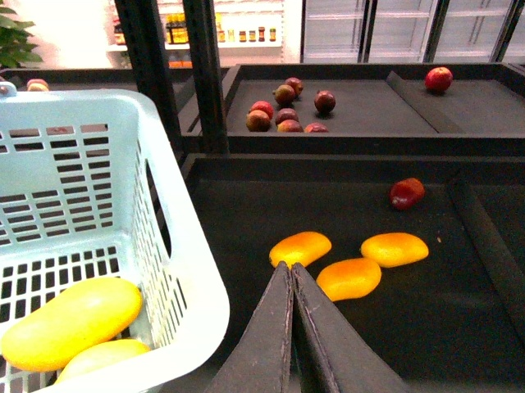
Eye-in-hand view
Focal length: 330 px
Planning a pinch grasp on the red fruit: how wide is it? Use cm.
6.4
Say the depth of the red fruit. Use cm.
73.8
